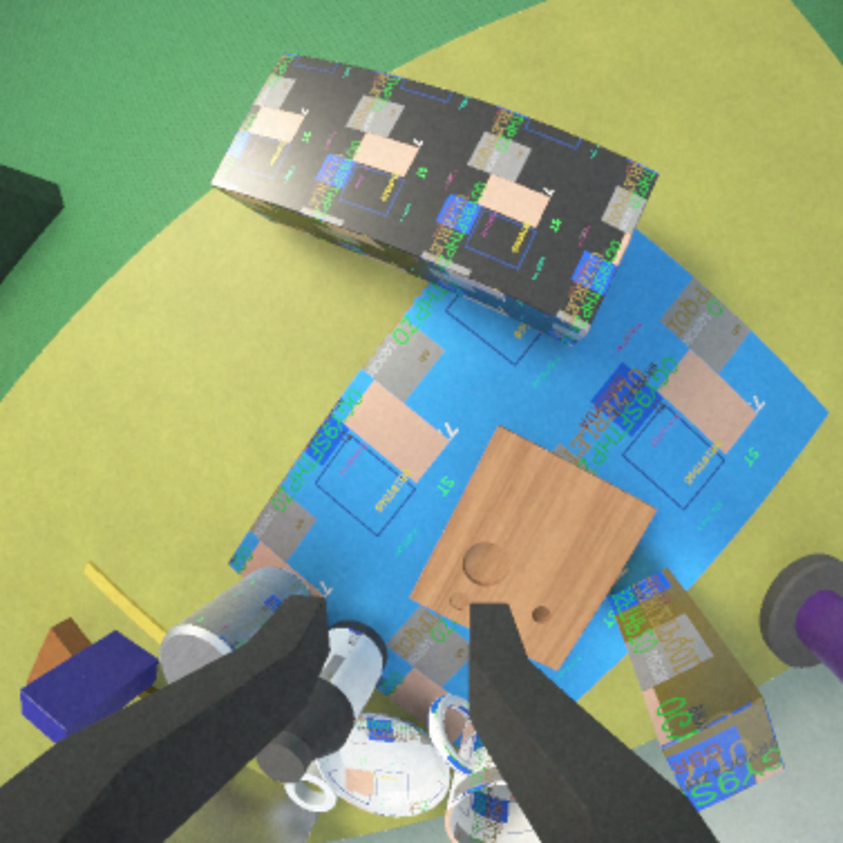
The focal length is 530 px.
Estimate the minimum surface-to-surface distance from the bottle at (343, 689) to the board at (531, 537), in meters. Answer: ~0.045 m
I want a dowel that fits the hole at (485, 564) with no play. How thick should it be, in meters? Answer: ~0.032 m
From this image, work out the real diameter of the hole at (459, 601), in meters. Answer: ~0.014 m
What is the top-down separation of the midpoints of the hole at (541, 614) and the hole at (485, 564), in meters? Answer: ~0.054 m
